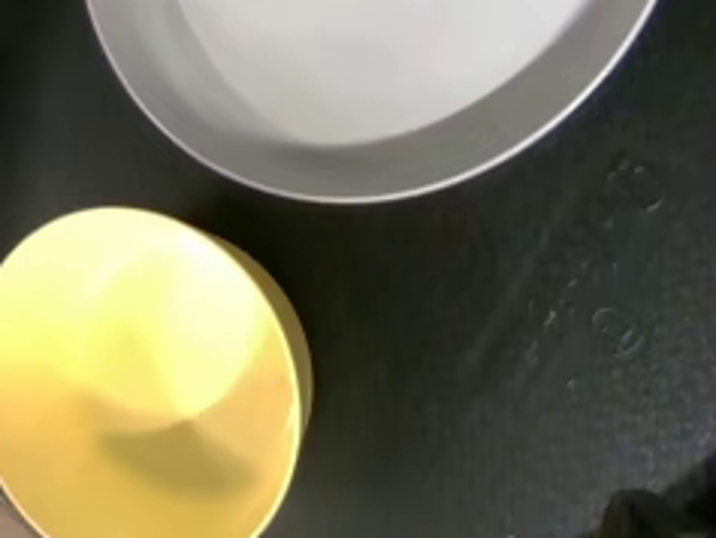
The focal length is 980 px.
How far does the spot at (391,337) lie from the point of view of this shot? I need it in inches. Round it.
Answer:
roughly 13 inches
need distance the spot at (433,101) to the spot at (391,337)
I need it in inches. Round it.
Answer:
roughly 3 inches
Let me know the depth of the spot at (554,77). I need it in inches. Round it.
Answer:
roughly 12 inches
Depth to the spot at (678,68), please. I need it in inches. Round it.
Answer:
roughly 12 inches
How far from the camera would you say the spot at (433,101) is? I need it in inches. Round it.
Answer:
roughly 12 inches
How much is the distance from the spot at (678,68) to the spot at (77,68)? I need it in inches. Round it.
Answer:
roughly 8 inches
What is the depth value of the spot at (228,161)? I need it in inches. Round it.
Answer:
roughly 13 inches
